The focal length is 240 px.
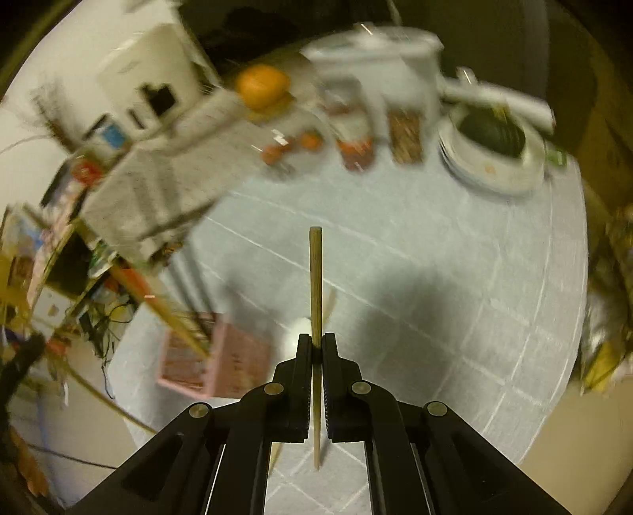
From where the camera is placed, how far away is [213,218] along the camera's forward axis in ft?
1.36

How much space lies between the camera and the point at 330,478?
0.19 meters

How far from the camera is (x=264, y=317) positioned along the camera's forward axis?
294 millimetres

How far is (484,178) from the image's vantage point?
23.9 cm

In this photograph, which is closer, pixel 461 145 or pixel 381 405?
pixel 381 405

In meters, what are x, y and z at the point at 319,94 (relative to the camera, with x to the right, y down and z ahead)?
(0.001, -0.243, 0.254)

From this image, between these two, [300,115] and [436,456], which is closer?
[436,456]

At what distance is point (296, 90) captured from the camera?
18.36 inches

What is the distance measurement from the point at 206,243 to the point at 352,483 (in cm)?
40.9

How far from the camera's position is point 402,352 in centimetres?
23.1

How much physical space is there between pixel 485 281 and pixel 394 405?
0.770ft

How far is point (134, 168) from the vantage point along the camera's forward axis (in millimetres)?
462

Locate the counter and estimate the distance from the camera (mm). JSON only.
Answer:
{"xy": [455, 245], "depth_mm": 258}

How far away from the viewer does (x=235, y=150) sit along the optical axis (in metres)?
0.55

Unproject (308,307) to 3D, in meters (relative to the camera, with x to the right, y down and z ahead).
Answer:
(-0.011, 0.033, 0.284)

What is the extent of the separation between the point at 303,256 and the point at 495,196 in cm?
28.4

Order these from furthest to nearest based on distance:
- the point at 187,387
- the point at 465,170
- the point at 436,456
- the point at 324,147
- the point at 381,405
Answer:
the point at 324,147, the point at 465,170, the point at 187,387, the point at 381,405, the point at 436,456

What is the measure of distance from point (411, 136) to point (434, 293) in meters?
0.22
